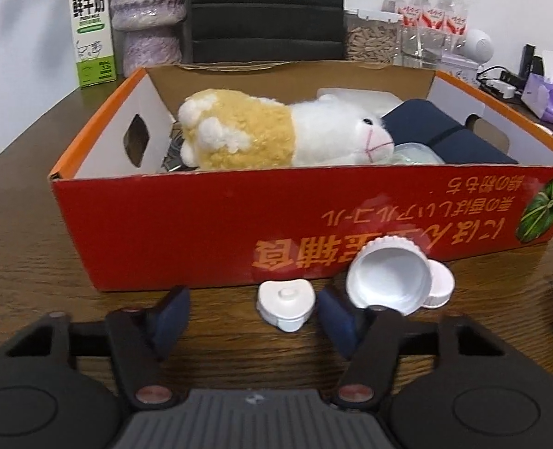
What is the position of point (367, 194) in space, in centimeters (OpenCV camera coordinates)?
(4.0, -1.3, 14.8)

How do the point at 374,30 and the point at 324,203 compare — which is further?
the point at 374,30

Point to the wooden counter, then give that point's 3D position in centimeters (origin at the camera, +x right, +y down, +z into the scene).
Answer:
(5, 260), at (-18.4, 2.7, 18.1)

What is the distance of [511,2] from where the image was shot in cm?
56.8

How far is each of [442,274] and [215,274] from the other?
0.12 metres

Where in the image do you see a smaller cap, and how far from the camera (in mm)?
[441,288], 169 mm

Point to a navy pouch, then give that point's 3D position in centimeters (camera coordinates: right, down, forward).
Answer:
(457, 140), at (13.2, -5.9, 21.9)

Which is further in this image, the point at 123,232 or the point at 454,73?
the point at 454,73

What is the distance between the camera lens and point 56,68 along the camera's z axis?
57.9cm

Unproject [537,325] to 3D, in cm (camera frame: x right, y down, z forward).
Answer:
(15.7, 6.2, 15.6)

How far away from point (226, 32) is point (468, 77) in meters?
0.47

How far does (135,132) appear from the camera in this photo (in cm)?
23.0

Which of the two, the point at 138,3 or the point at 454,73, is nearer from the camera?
the point at 138,3

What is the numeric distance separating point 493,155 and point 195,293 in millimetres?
214

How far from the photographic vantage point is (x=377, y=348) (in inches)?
3.18

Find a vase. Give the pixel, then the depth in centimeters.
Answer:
(147, 7), 44.5 centimeters

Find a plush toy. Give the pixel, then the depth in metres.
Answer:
(282, 133), 0.176 metres

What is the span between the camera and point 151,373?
0.07 metres

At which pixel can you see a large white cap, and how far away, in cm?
[390, 276], 15.9 cm

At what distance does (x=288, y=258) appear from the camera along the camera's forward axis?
16.6cm

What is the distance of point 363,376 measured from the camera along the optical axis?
6.9 centimetres

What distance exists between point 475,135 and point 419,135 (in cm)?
4.5

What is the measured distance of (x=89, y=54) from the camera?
0.49 metres
